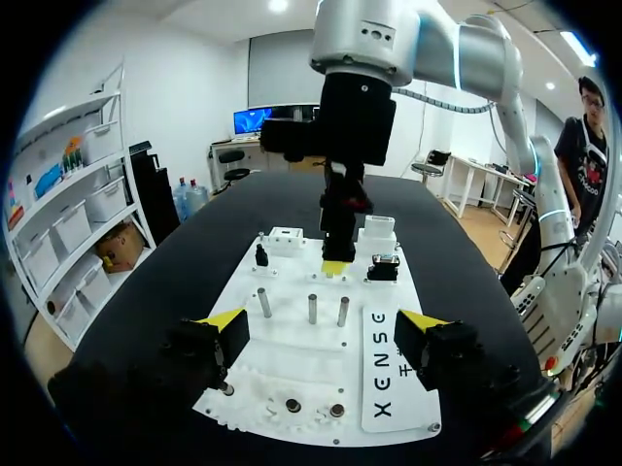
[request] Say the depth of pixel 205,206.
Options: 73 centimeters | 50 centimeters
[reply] 50 centimeters
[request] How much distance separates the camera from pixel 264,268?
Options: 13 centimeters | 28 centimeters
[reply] 28 centimeters
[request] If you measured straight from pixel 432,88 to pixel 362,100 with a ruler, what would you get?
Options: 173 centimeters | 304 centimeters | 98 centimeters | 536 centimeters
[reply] 304 centimeters
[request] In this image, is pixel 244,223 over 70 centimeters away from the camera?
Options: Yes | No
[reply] No
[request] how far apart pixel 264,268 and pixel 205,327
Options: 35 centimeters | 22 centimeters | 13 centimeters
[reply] 22 centimeters
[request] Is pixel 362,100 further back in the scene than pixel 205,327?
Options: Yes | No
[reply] Yes
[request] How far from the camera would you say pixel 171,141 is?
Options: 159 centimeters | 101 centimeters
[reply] 159 centimeters
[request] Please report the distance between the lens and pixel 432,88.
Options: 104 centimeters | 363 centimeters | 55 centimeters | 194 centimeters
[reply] 194 centimeters
